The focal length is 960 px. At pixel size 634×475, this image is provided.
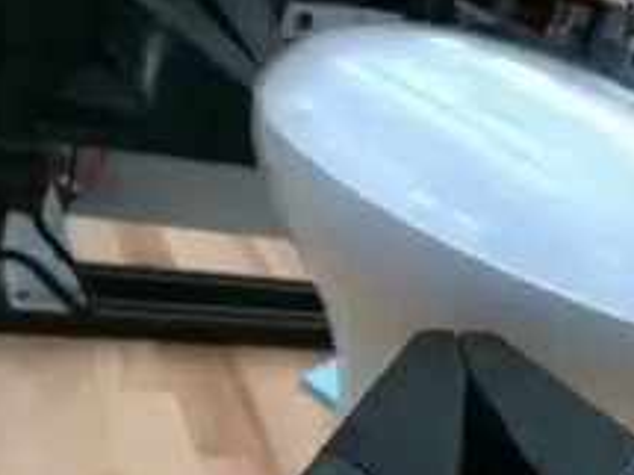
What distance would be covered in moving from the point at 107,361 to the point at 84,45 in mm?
436

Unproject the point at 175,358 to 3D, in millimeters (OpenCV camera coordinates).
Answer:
(-93, 79, 641)

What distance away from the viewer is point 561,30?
3.80m

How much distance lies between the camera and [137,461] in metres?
0.54

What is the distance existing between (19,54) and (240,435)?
41.6cm

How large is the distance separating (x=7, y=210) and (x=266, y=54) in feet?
1.45

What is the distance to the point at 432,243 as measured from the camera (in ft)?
0.44

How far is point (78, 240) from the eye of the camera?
0.72m

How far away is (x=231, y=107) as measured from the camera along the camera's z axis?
193mm

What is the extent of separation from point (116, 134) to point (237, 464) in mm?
392

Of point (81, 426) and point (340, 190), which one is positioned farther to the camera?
point (81, 426)

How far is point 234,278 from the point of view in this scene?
732mm

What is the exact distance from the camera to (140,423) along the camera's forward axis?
572 millimetres

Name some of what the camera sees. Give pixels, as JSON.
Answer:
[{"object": "globe", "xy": [552, 237]}]

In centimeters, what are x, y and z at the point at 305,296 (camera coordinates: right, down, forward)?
(-0.8, 4.4, 73.6)

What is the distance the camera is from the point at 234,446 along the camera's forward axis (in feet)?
1.90
